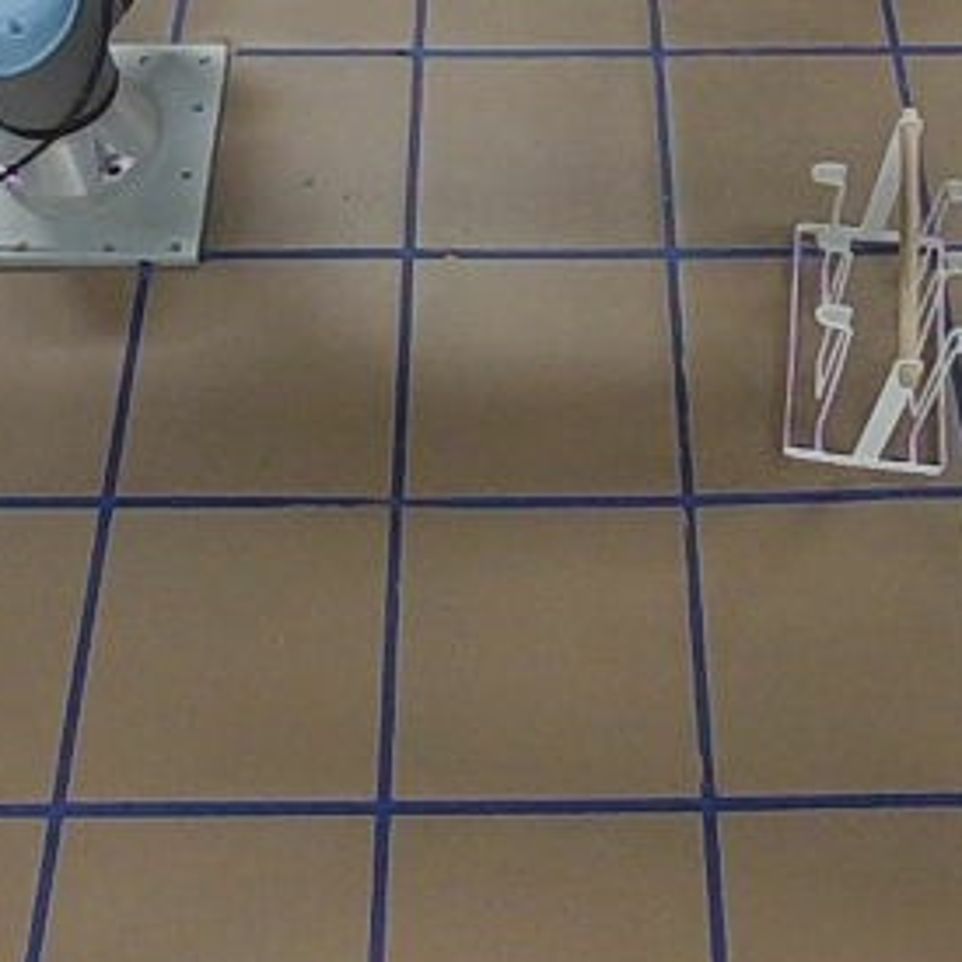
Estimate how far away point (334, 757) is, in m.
0.965
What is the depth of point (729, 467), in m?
1.078
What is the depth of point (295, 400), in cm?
111.3
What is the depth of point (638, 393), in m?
1.112
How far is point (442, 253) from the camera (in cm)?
118.4
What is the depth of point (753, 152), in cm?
123.7
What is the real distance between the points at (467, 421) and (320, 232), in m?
0.238
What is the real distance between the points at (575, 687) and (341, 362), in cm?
34.6
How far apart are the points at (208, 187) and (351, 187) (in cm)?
13.4
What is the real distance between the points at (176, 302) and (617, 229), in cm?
40.6
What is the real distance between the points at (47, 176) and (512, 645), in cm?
58.7
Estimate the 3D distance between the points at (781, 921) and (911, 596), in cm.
26.5
